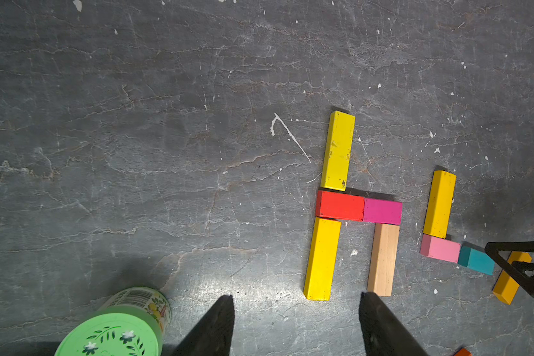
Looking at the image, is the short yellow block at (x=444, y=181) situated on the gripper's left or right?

Hmm, right.

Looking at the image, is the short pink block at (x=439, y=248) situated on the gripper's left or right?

Hmm, right.

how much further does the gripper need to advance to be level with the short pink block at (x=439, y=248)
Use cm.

Close to 17.9 cm.

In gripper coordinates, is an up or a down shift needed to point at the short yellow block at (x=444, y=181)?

The gripper should go down.

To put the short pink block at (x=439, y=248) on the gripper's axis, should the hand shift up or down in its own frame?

Move down.

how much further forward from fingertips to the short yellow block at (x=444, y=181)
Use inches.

8.8 in forward.

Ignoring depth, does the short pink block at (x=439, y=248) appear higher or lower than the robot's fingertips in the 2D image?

In the 2D image, the short pink block at (x=439, y=248) appears higher than the robot's fingertips.

